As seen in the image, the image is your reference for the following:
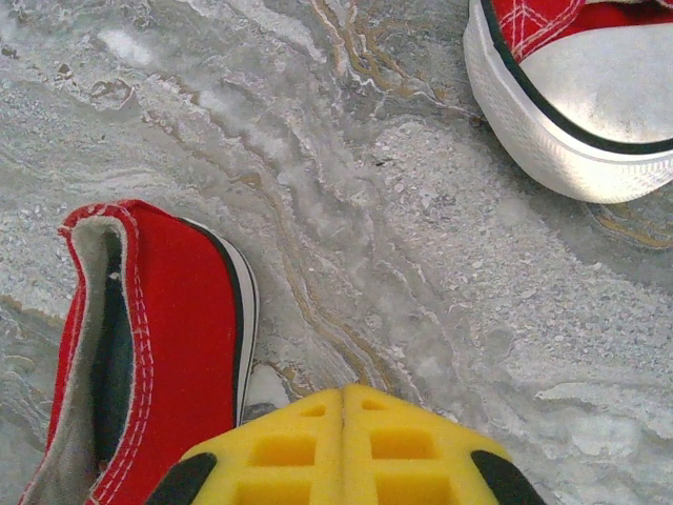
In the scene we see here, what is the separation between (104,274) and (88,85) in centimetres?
13.3

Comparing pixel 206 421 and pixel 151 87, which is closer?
pixel 206 421

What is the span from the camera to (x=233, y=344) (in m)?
0.147

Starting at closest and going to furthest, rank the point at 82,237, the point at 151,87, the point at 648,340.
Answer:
1. the point at 82,237
2. the point at 648,340
3. the point at 151,87

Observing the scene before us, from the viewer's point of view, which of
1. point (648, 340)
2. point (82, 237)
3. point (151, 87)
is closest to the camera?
point (82, 237)

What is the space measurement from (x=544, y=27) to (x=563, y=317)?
0.350 feet

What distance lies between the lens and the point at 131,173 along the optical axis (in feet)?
0.632

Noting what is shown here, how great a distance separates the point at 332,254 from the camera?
176mm

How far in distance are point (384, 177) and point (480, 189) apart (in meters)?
0.041

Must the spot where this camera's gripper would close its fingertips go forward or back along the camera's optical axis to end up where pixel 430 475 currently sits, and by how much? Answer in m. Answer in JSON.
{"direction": "back", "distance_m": 0.034}

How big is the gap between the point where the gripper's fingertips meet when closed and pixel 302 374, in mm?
80

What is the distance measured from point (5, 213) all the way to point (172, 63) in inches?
4.28

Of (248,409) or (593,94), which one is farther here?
(248,409)

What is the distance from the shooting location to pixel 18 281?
0.191m

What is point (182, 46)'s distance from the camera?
0.655 feet

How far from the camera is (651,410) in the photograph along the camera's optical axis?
15.4cm

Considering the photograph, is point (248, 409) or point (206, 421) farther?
point (248, 409)

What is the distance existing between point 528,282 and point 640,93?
0.246 ft

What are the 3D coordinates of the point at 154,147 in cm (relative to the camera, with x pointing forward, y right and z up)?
(19.3, -8.7, 5.0)

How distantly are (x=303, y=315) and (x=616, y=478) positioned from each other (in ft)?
0.439

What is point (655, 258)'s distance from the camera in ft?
0.530

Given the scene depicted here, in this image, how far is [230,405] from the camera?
5.64 inches

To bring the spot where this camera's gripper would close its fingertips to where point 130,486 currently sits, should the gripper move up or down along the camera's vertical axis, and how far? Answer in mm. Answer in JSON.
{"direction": "down", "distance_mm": 30}

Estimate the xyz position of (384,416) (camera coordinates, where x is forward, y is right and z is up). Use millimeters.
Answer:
(76, 9, -30)

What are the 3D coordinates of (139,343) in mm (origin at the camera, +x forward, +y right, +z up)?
(119, -58, -26)

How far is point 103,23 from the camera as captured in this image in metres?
0.207

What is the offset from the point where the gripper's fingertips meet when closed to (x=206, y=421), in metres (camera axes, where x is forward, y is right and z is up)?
(0.040, -0.044, -0.020)
